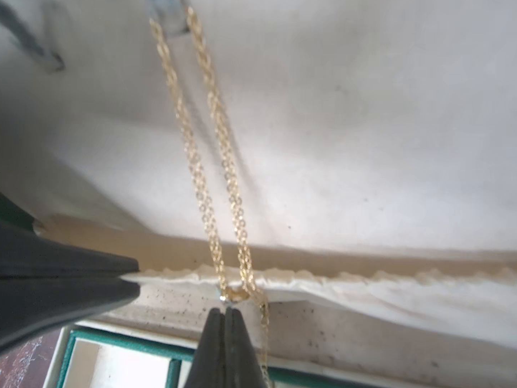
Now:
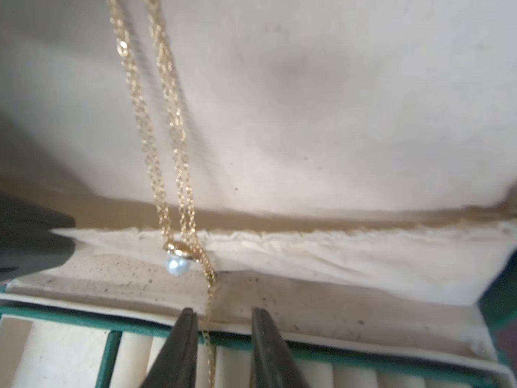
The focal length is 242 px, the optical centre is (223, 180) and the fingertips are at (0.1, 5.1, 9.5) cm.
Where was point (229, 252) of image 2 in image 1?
[286, 291]
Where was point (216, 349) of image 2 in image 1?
[276, 384]
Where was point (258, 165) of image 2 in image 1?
[313, 206]
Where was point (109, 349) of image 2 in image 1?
[171, 376]
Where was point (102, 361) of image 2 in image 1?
[165, 387]
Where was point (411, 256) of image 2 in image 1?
[497, 301]
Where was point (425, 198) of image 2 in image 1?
[510, 239]
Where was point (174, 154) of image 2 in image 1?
[227, 200]
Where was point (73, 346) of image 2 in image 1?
[137, 368]
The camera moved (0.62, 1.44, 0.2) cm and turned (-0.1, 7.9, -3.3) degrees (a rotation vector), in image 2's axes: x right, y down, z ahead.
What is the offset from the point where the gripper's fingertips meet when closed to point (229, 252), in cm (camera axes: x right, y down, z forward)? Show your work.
In image 1: (286, 291)
Lens distortion: small
With the camera's turn undone = (286, 291) rotated by (0.1, -7.9, 3.3) degrees = (245, 290)
Disparity in y = 290 − 252 = 38 px
Pixels from centre = 290 − 180 = 110 px
Depth = (focal length × move down − pixels from centre × move ahead) / disparity = (242 × 1.44 − 110 × 0.2) / 38 = (348.48 − 22) / 38 = 326.48 / 38 = 8.6 cm
Right of the camera ≈ 0.2 cm
Down from the camera ≈ 2.4 cm
Offset = (right, down, depth) − fingertips = (0.2, 2.4, 8.6) − (0.1, 5.1, 9.5) = (0.1, -2.7, -0.9) cm
Between the fingers? no
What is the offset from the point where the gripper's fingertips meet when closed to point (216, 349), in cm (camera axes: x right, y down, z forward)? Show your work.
In image 1: (276, 384)
Lens distortion: small, but non-square pixels can throw off triangulation
Estimated depth ≈ 10.6 cm
Right of the camera ≈ -0.3 cm
Down from the camera ≈ 6.9 cm
Offset = (right, down, depth) − fingertips = (-0.3, 6.9, 10.6) − (0.1, 5.1, 9.5) = (-0.4, 1.8, 1.1) cm
Between the fingers? no
